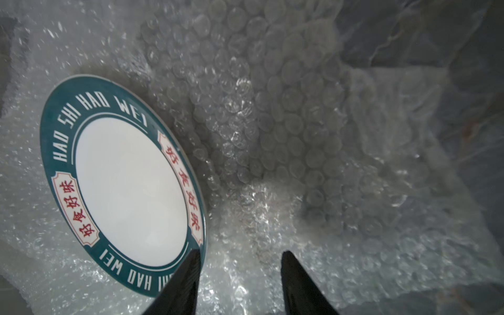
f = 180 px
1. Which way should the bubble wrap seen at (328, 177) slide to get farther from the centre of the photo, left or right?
right
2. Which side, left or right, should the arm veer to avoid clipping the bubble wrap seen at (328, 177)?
left
